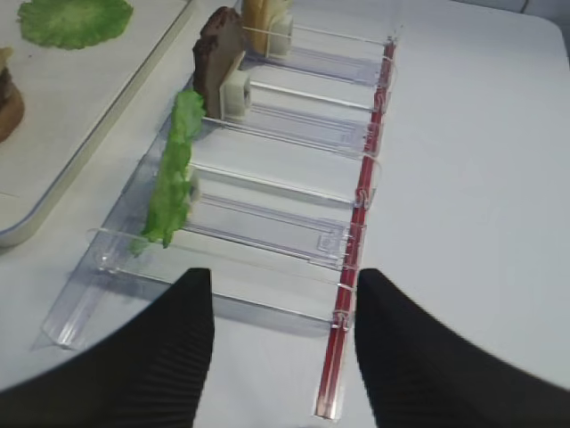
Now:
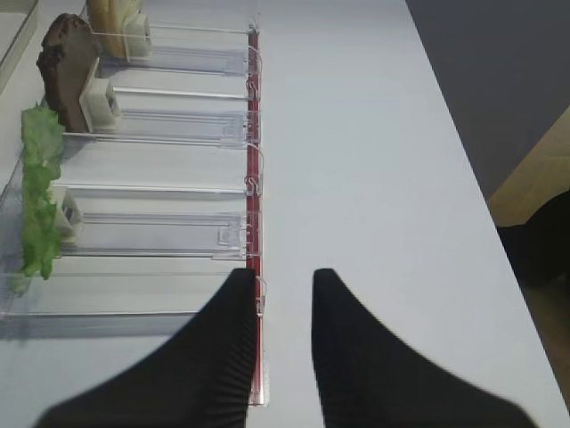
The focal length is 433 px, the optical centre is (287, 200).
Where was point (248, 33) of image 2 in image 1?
[385, 45]
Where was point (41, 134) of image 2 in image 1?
[186, 115]
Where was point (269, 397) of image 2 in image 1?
[341, 413]
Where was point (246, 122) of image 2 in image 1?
[366, 133]
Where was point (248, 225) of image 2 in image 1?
[350, 236]
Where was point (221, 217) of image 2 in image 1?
[325, 223]
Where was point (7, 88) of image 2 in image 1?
[158, 67]
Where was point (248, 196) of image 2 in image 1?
[356, 208]
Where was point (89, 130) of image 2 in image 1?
[221, 117]
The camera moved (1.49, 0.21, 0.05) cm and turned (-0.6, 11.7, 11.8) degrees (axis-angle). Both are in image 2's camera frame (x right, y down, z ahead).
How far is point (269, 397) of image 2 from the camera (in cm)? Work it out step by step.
Match in image 1: (341, 413)
Lens distortion: small
Corrected for the turn = (341, 413) rotated by (0.6, -11.7, -11.8) degrees = (294, 398)
Shift in x = 294 − 269 = 25 px
Pixels from centre = 294 − 287 = 7 px
Depth = (focal length × move right − pixels from centre × move ahead) / shift = (433 × 1.49 − 7 × 0.05) / 25 = (645.17 − 0.35) / 25 = 644.82 / 25 = 25.8 cm
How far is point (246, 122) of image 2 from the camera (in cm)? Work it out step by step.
Match in image 1: (366, 133)
Lens distortion: small
Corrected for the turn = (366, 133) rotated by (0.6, -11.7, -11.8) degrees = (262, 124)
Shift in x = 262 − 246 = 16 px
Pixels from centre = 262 − 287 = -25 px
Depth = (focal length × move right − pixels from centre × move ahead) / shift = (433 × 1.49 − (-25) × 0.05) / 16 = (645.17 − (-1.25)) / 16 = 646.42 / 16 = 40.4 cm
